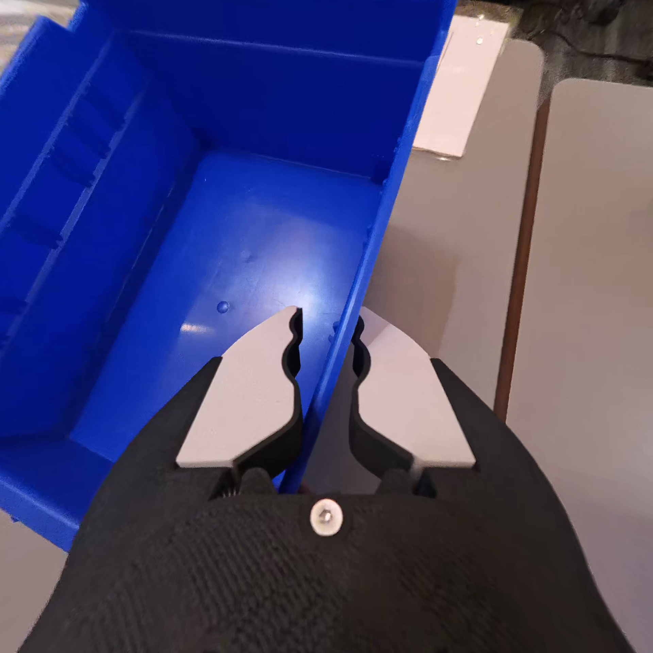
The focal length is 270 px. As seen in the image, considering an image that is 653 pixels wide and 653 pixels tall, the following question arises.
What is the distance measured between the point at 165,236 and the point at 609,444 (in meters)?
0.393

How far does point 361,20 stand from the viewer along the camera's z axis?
134 millimetres

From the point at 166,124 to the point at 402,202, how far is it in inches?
8.04

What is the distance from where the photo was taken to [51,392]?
0.632ft

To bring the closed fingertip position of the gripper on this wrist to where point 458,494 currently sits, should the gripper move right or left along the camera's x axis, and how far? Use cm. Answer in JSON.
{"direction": "right", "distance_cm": 2.7}

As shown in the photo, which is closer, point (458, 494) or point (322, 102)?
point (458, 494)

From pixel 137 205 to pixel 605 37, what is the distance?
2.010 m

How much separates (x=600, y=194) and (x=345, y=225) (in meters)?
0.264

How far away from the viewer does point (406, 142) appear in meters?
0.108

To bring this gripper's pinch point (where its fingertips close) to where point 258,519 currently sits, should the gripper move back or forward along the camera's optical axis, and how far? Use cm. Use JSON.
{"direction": "back", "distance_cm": 9.5}

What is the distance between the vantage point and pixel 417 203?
0.252 m

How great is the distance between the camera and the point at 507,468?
62 mm

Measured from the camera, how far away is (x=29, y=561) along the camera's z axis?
202mm

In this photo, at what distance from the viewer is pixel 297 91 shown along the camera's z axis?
6.93 inches

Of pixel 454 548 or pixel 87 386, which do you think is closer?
pixel 454 548

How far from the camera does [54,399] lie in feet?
0.640

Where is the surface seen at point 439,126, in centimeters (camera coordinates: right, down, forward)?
(11.1, -19.6, 26.8)

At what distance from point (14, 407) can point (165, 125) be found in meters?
0.225

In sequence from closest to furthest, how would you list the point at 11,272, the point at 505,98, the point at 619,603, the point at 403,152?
the point at 403,152
the point at 11,272
the point at 619,603
the point at 505,98

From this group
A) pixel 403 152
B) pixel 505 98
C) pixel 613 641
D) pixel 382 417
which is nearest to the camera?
pixel 613 641

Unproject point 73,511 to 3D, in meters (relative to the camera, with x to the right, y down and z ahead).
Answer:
(-0.129, 0.095, 0.140)

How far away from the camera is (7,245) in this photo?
0.156 metres

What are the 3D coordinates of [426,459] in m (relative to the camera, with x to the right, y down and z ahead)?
(0.023, 0.031, 0.064)

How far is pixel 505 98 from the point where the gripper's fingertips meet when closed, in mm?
309

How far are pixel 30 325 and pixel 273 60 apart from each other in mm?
223

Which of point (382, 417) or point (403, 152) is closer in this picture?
point (382, 417)

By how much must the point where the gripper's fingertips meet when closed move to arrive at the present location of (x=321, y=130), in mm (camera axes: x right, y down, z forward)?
(-4, -132, 50)
